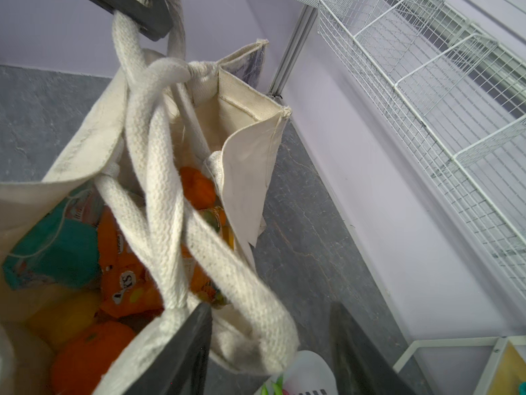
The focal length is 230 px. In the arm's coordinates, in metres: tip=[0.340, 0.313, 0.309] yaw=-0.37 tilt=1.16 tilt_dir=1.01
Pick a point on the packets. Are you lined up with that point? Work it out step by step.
Packets: pixel (118, 264)
Spot straight below the gripper: (182, 356)
Error right in the image ≈ -0.098 m
Error up in the image ≈ 0.079 m
Image right, in the arm's axes = (cos(yaw), sin(yaw)) = (cos(-0.37), sin(-0.37)) = (0.932, -0.362)
Image up, in the arm's axes = (-sin(yaw), cos(yaw)) = (0.362, 0.932)
Move = error right × image right + error up × image up = -0.098 × (0.932, -0.362) + 0.079 × (0.362, 0.932) = (-0.063, 0.109) m
New position = tip + move = (0.340, 0.313) + (-0.063, 0.109) = (0.277, 0.422) m
Distance to move = √((-0.063)² + 0.109²) = 0.126 m
Lined up (within 0.02 m)? 0.126 ≥ 0.02, so no
